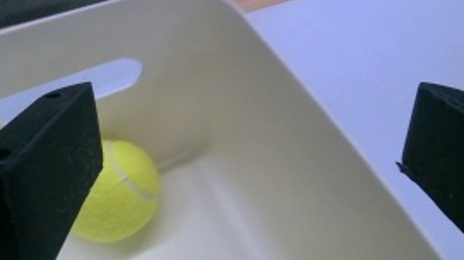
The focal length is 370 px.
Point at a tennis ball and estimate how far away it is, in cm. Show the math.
Location: (122, 200)
Edge pixels: (106, 242), (138, 150)
Apparent span = √((138 − 106)² + (242 − 150)²) = 97 px
Actual span ≈ 6.2 cm
Distance from the camera = focal length × actual span / apparent span = 370 × 6.2 / 97 = 23.6 cm
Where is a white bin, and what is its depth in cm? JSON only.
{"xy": [281, 231], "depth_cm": 24.9}
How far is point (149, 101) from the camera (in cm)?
24.4
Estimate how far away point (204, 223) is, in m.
0.270
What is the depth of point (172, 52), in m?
0.220
